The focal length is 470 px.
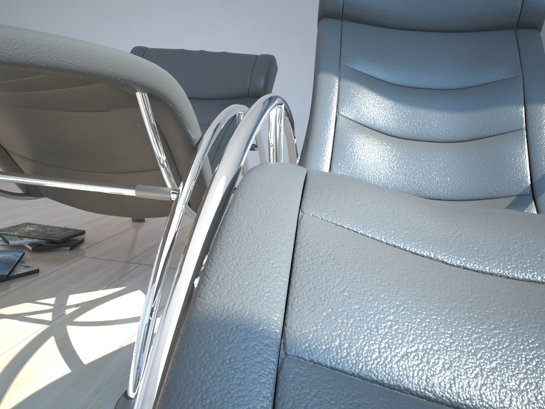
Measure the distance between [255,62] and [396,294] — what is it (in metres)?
2.04

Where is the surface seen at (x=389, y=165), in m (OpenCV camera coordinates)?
(0.32, -0.11, 1.30)

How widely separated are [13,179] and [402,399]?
1.15 metres

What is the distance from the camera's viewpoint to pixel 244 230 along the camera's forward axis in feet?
1.43

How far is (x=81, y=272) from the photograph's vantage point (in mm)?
1778

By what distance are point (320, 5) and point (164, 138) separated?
75 cm

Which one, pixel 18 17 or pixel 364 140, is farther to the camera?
pixel 18 17

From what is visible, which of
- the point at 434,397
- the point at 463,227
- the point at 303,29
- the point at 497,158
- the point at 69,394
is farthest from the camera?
the point at 303,29

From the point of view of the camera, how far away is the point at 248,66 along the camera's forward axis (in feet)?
7.41

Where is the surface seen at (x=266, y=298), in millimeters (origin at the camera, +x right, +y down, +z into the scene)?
(-5, 71, 357)

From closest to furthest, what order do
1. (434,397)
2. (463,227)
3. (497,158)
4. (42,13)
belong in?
(434,397)
(463,227)
(497,158)
(42,13)

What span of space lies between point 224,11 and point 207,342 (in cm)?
409

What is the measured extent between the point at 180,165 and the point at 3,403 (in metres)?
0.70

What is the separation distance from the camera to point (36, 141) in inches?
50.6

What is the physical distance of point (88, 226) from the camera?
2507 millimetres

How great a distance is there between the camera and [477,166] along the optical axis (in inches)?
50.3

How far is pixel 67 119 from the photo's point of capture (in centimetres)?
116

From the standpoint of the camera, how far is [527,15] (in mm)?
1493

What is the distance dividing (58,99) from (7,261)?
996 mm

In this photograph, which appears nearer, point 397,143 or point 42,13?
point 397,143

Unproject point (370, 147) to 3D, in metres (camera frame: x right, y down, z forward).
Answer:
(0.27, -0.16, 1.32)

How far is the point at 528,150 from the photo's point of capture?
4.42 ft

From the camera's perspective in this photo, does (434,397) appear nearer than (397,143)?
Yes
